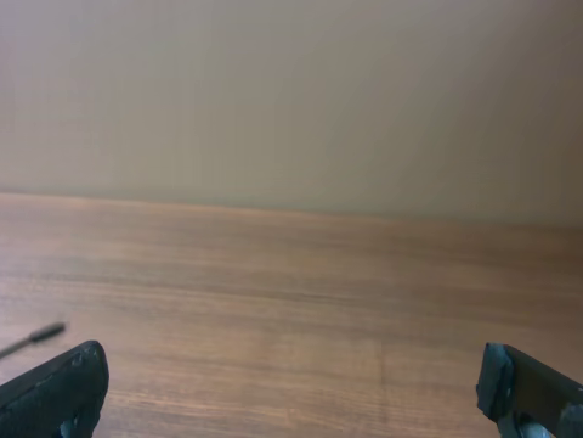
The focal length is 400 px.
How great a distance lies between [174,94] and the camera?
23.25 inches

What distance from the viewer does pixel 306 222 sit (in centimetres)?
60.6

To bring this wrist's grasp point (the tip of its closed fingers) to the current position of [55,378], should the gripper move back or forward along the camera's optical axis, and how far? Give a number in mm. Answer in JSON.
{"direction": "back", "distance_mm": 20}

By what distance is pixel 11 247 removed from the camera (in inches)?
19.92

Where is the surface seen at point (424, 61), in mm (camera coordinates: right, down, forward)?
(186, -220, 544)

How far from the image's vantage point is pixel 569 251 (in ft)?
1.790

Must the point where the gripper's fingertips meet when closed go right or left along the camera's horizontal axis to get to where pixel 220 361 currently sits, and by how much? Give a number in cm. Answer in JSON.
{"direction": "left", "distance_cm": 6.3}

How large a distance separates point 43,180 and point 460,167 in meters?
0.685

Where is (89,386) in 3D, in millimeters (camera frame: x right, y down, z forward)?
(-45, 37, 87)

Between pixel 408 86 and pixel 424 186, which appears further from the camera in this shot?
pixel 424 186

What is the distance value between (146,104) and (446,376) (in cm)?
54.0

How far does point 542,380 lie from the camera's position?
0.242ft

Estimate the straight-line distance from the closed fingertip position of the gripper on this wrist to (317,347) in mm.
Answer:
281

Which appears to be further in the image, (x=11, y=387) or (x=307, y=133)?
(x=307, y=133)

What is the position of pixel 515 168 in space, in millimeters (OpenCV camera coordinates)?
(346, -78, 597)

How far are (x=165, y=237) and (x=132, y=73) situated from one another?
0.823ft

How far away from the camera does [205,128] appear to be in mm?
609

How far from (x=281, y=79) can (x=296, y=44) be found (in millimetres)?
53

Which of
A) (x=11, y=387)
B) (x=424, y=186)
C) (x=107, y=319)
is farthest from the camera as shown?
(x=424, y=186)

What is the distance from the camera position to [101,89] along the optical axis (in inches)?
23.44

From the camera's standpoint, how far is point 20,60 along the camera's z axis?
0.586 metres

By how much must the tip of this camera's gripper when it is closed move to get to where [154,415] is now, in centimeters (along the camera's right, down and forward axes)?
(-10.3, 11.1, 19.8)

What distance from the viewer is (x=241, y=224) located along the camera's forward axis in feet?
1.935

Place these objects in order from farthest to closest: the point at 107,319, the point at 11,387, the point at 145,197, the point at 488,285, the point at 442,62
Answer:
the point at 145,197 → the point at 442,62 → the point at 488,285 → the point at 107,319 → the point at 11,387

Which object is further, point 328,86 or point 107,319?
point 328,86

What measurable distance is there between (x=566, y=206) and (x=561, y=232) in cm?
5.0

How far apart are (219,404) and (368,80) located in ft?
1.501
